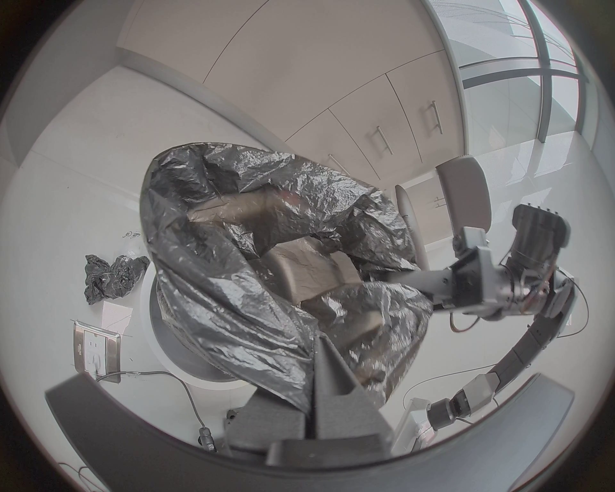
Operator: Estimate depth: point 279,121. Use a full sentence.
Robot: From the viewpoint of this photo, point 279,121 is 515 mm away.
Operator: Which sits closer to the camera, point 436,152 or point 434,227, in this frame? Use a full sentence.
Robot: For point 436,152 versus point 434,227, closer to the camera is point 436,152.
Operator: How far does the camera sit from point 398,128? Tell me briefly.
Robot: Judging by eye, point 398,128 is 494 mm from the camera.
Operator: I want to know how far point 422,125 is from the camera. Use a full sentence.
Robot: From the viewpoint of this photo, point 422,125 is 458 mm away.
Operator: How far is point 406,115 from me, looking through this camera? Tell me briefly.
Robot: Point 406,115 has a depth from the camera of 439 mm.
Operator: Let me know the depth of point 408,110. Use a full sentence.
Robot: The estimated depth of point 408,110 from the camera is 418 mm.
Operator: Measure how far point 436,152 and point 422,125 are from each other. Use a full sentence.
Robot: A string stretched from point 436,152 to point 422,125 would measure 171 mm.
